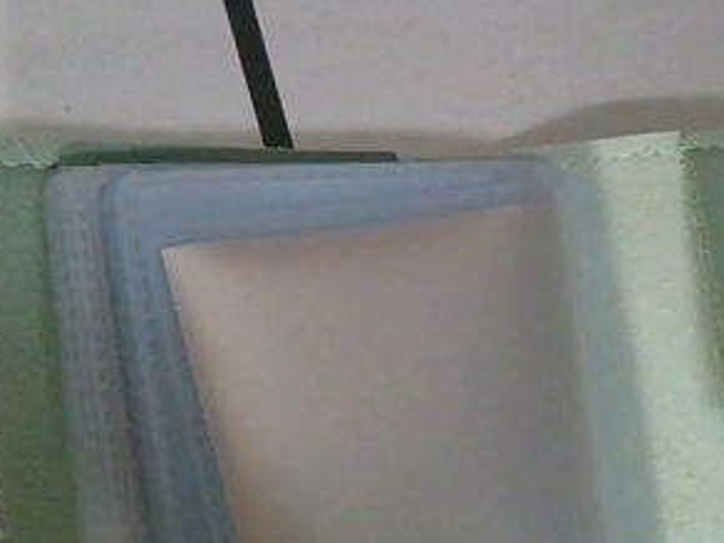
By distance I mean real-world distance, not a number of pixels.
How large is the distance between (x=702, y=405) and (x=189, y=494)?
2.93 inches

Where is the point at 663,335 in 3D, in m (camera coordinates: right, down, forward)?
(0.043, 0.009, 0.137)

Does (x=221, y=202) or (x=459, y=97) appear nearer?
(x=221, y=202)

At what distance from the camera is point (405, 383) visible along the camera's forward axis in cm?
11.5

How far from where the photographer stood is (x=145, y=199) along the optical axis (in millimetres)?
107

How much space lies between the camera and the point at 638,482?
0.131 m

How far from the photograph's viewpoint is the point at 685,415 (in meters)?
0.135

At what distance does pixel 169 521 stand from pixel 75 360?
2.0 centimetres

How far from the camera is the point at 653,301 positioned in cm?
13.8

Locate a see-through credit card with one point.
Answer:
(385,521)

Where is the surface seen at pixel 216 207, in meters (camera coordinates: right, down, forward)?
(-0.015, -0.007, 0.110)

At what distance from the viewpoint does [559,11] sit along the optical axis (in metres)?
0.155

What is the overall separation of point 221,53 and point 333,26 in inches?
0.66

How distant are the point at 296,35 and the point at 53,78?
3.2cm

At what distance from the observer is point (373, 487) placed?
0.359 ft

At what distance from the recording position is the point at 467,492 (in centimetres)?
11.5

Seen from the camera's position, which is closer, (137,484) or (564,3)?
(137,484)

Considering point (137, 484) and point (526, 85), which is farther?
point (526, 85)
